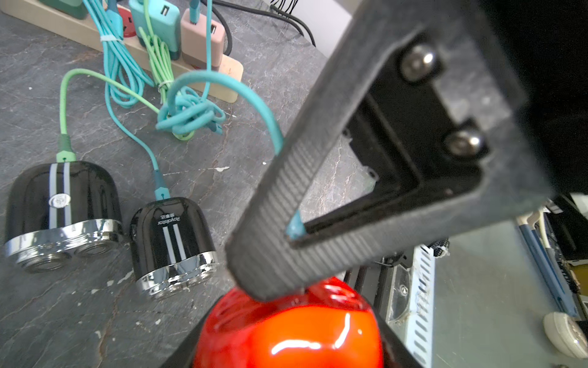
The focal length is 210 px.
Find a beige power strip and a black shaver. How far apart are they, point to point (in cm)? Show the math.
Beige power strip: pixel (62, 28), depth ≈ 22.2 cm
Black shaver: pixel (172, 247), depth ≈ 15.5 cm
Offset across the image ≈ 25.8 cm
Depth offset = 22.2 - 15.5 = 6.7 cm
Total distance = √(offset across the image² + depth offset²) = √(25.8² + 6.7²) = 26.7 cm
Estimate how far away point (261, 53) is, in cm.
38.6
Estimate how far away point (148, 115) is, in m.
0.23
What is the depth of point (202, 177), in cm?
22.5
